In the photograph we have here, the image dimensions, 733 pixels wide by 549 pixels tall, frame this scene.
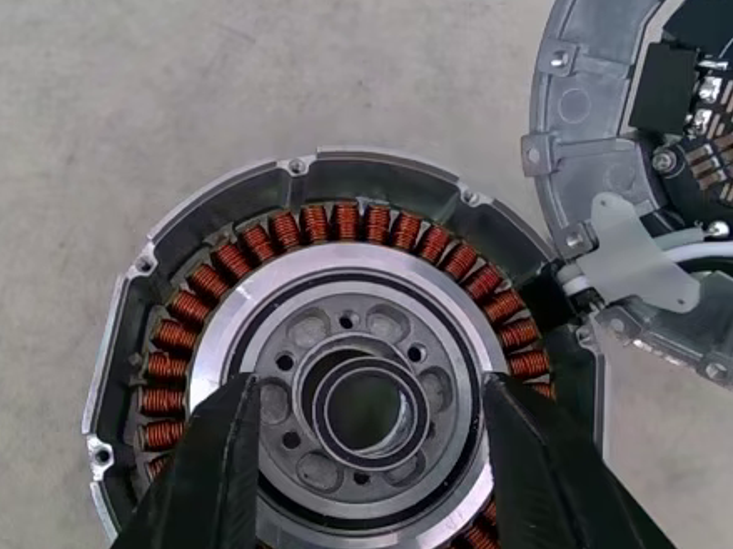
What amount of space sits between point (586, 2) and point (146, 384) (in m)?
0.10

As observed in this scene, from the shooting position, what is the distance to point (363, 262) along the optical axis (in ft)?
0.43

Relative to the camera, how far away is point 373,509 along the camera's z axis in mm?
122

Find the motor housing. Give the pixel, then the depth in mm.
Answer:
[336,506], 121 mm

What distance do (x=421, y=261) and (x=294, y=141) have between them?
5.9cm

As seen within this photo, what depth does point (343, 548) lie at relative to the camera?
119mm

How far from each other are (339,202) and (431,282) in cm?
2.5

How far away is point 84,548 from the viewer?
0.13m

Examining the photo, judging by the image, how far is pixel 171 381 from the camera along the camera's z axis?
0.371ft

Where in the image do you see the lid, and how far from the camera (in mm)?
(710, 147), 118 mm

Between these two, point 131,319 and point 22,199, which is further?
point 22,199

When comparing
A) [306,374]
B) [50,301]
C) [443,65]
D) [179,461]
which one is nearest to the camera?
[179,461]

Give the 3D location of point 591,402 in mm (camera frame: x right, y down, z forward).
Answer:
(43, 25, 130)

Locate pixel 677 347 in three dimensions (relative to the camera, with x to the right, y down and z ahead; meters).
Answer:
(0.056, 0.013, 0.124)

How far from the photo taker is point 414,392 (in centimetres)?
11.8

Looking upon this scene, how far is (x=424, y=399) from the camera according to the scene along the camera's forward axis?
4.68 inches

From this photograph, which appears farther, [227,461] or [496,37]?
[496,37]

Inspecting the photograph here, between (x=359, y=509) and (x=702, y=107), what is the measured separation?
93 millimetres

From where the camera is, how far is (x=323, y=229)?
0.13 m
